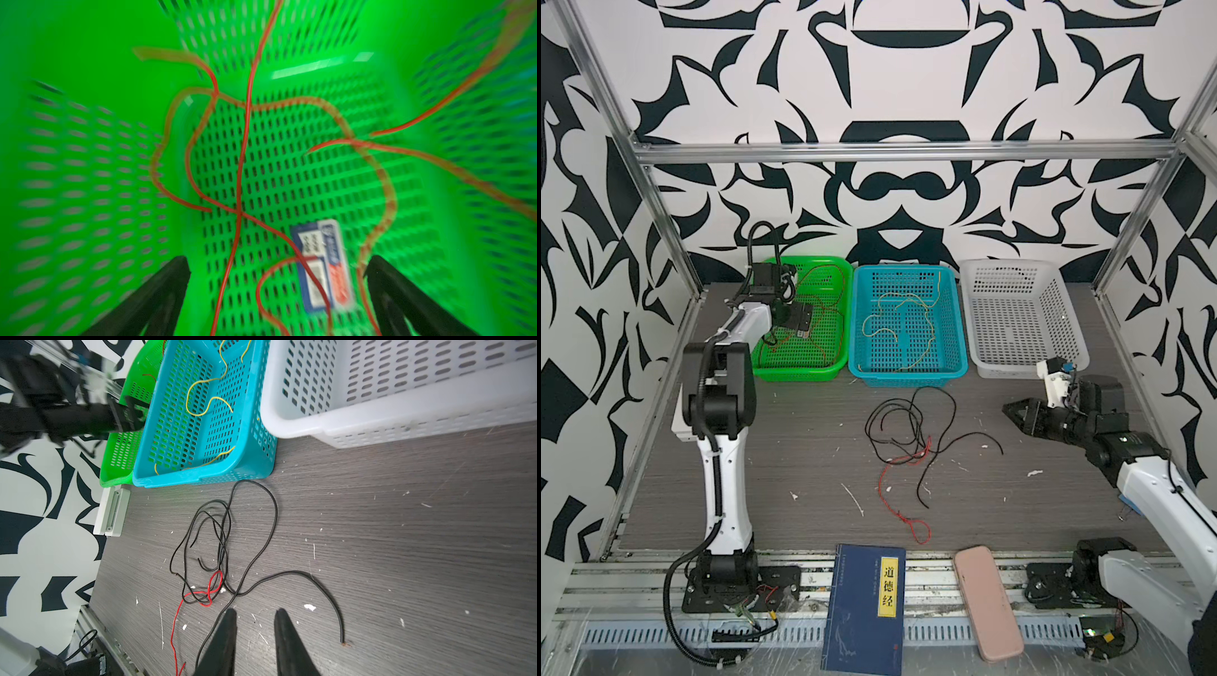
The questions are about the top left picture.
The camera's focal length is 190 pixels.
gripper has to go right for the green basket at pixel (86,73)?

No.

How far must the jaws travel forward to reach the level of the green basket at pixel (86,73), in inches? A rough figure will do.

~2 in.

